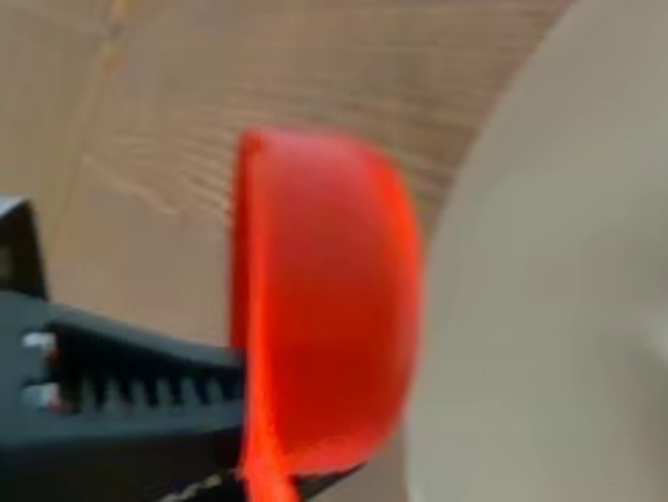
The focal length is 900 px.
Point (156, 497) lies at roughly 14.1 centimeters from the camera.
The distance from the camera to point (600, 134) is 21.0 centimeters.
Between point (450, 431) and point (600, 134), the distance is 7.5 centimeters.
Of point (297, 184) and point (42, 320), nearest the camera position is point (297, 184).
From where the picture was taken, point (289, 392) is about 13.3 centimeters away.
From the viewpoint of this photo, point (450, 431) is 20.8 centimeters away.
